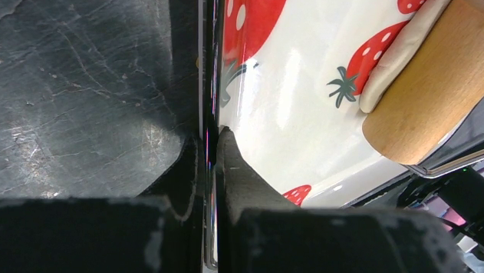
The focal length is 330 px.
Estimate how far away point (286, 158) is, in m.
0.210
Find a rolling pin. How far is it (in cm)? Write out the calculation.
Pixel: (480, 38)
Opposite edges: (419, 50), (475, 104)
Span in the image = √((475 - 419)² + (104 - 50)²) = 78 px
Real span ≈ 4.0 cm
Depth = focal length × real span / span in the image = 330 × 4.0 / 78 = 16.9 cm
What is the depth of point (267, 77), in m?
0.150
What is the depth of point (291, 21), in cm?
13.4
